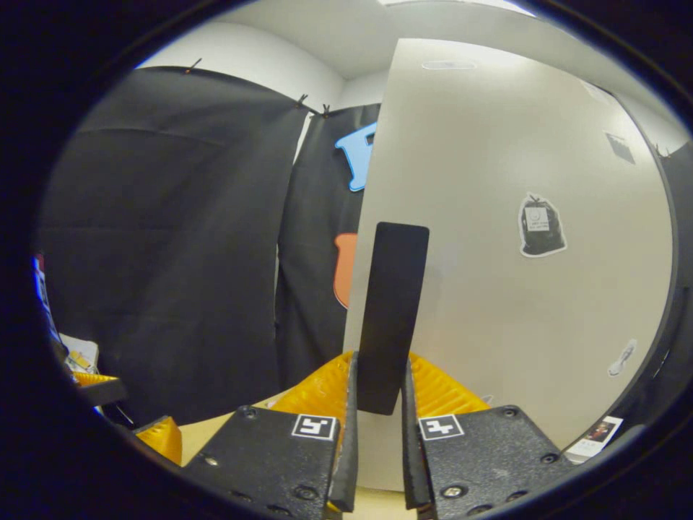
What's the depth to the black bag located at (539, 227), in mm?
127 millimetres
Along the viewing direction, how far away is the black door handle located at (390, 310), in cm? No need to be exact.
13 centimetres
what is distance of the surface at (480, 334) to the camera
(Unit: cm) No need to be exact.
14 centimetres
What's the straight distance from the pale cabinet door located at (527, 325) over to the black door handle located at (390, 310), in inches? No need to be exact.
4 inches
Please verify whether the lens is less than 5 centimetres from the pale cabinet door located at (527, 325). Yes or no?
No
